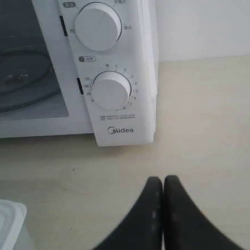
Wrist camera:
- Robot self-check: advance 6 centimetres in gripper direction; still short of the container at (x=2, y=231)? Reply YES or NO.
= YES
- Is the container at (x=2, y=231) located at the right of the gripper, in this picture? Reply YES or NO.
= NO
